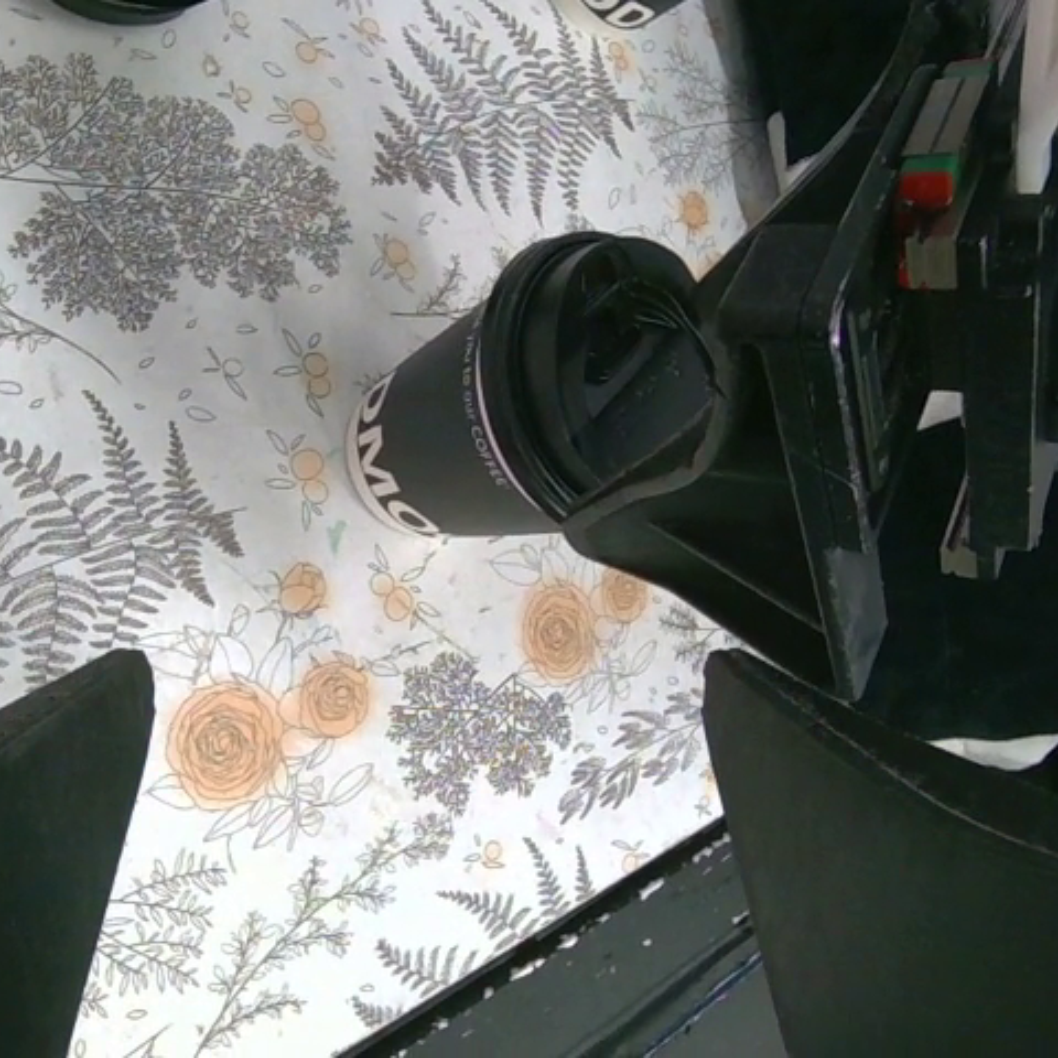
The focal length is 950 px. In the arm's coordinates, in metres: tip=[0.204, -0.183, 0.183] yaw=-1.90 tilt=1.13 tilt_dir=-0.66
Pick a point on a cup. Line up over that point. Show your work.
Cup: pixel (560, 384)
Where the gripper would land: (118, 668)
Error right in the image ~ 0.077 m
Error up in the image ~ 0.073 m
Image right, in the arm's axes = (cos(yaw), sin(yaw)) = (cos(-1.90), sin(-1.90)) = (-0.323, -0.946)
Image up, in the arm's axes = (-sin(yaw), cos(yaw)) = (0.946, -0.323)
Move = error right * image right + error up * image up = 0.077 * (-0.323, -0.946) + 0.073 * (0.946, -0.323) = (0.044, -0.096) m
Target = tip + move = (0.204, -0.183) + (0.044, -0.096) = (0.248, -0.279) m
Length of the move = sqrt(0.044**2 + (-0.096)**2) = 0.106 m
Already lined up (within 0.02 m)? 0.106 >= 0.02, so no
